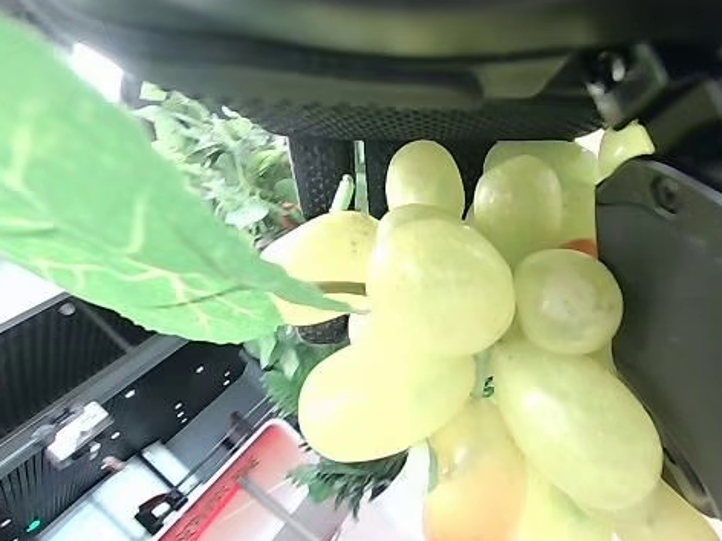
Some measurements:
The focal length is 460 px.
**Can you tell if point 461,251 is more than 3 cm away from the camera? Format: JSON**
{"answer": true}

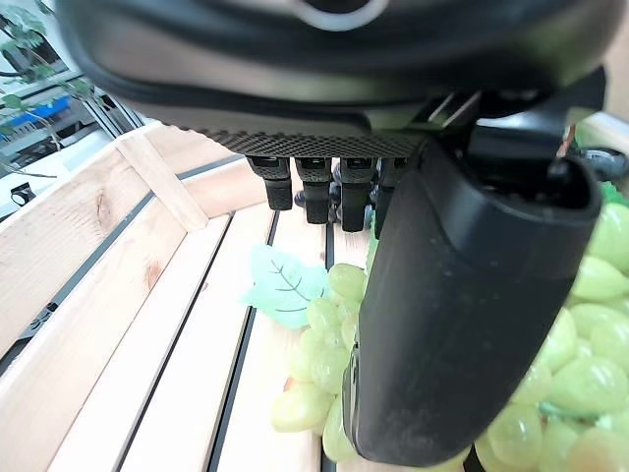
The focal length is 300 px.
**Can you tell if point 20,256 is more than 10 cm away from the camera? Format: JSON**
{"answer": true}

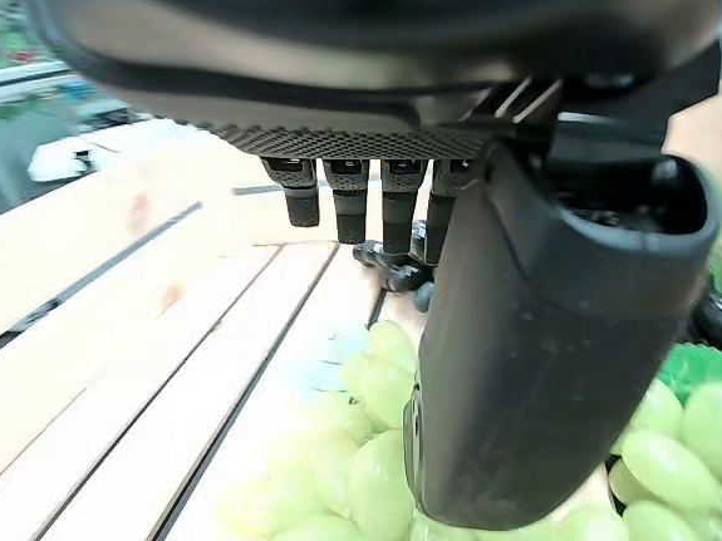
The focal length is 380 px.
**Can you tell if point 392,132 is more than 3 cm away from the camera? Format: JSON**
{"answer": true}

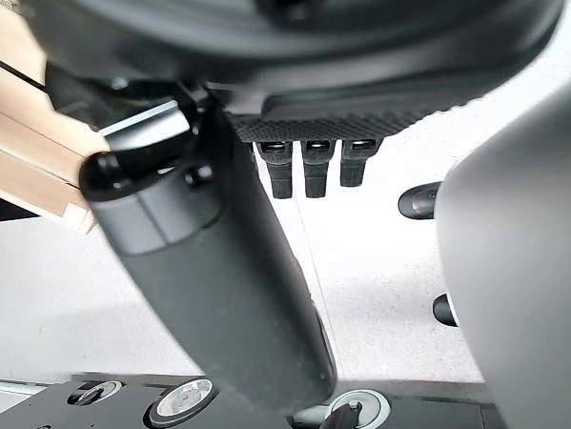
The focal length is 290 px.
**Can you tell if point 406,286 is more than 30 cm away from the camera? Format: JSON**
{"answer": true}

